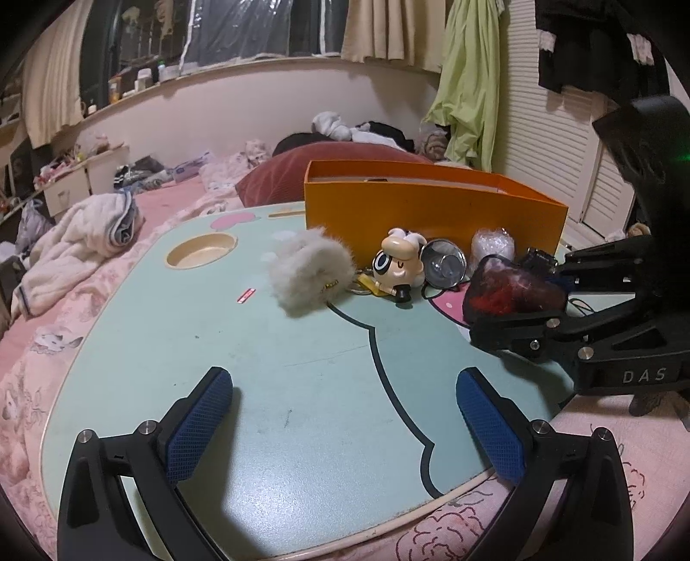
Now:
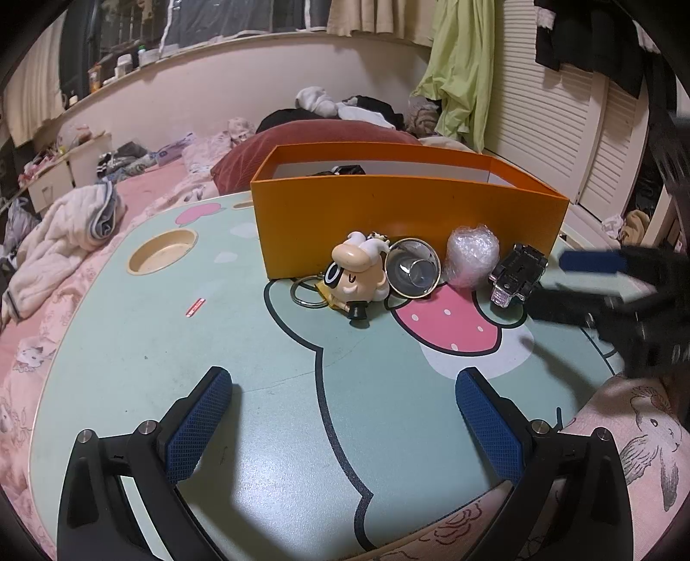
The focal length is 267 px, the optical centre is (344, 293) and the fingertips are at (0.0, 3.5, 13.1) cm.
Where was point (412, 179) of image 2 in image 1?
[441, 187]
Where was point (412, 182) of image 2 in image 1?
[441, 190]
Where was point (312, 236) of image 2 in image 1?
[358, 233]
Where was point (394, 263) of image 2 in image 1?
[426, 259]
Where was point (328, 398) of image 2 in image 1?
[384, 366]
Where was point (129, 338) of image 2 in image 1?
[175, 322]
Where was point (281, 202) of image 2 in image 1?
[331, 202]
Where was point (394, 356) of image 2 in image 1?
[435, 333]
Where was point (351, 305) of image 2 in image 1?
[398, 288]
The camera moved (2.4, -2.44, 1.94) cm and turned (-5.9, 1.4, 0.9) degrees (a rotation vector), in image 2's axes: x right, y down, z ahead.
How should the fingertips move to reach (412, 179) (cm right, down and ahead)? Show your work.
Match in image 1: (441, 187)
Lens distortion: too large to triangulate
Depth ≈ 13.3 cm
Right of the camera ≈ 3.7 cm
Down from the camera ≈ -6.2 cm
From the fingertips = (right, down, depth) - fingertips = (3.7, -6.2, 13.3) - (0.0, 3.5, 13.1) = (3.7, -9.7, 0.2) cm
Is that point where the fingertips would close? no
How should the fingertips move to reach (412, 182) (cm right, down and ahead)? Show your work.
Match in image 1: (441, 190)
Lens distortion: too large to triangulate
Depth ≈ 13.5 cm
Right of the camera ≈ 3.7 cm
Down from the camera ≈ -6.1 cm
From the fingertips = (right, down, depth) - fingertips = (3.7, -6.1, 13.5) - (0.0, 3.5, 13.1) = (3.7, -9.6, 0.4) cm
Is that point where the fingertips would close? no
